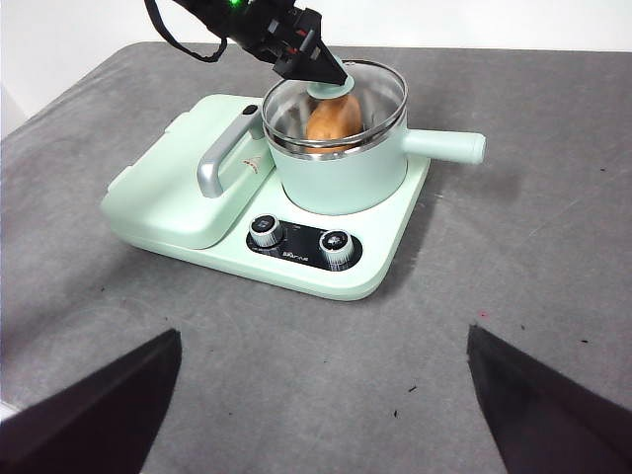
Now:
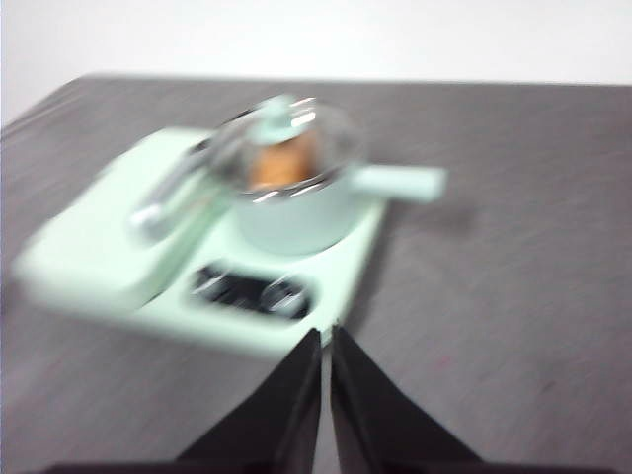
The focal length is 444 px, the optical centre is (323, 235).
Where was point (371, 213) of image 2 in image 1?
[416, 176]
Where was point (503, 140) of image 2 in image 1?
[552, 108]
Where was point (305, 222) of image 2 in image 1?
[354, 180]
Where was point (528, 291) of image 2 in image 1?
[569, 254]
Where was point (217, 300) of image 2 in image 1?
[273, 248]
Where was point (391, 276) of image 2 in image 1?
[433, 236]
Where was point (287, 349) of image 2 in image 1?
[334, 295]
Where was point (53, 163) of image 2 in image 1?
[114, 124]
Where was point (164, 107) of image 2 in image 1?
[215, 72]
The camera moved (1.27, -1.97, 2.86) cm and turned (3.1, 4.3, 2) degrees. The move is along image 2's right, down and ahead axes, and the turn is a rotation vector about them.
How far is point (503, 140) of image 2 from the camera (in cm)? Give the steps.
Match in image 1: (552, 108)
Lens distortion: small
Corrected for the turn = (552, 108) rotated by (-3.1, -4.3, -2) degrees = (505, 131)
Parallax in y = 131 - 140 = -9 px, too small to triangulate
Depth ≈ 63.7 cm
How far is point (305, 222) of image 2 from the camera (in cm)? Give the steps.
Match in image 1: (354, 180)
Lens distortion: small
Corrected for the turn = (354, 180) rotated by (-3.1, -4.3, -2) degrees = (319, 204)
Parallax in y = 204 - 222 = -18 px
Pixels from centre = 204 - 235 = -31 px
Depth = (focal length · move down - pixels from centre · move ahead) / parallax = (444 · (-1.97) - (-31) · 2.86) / (-18) = (-874.68 - (-88.66)) / (-18) = -786.02 / (-18) = 43.7 cm
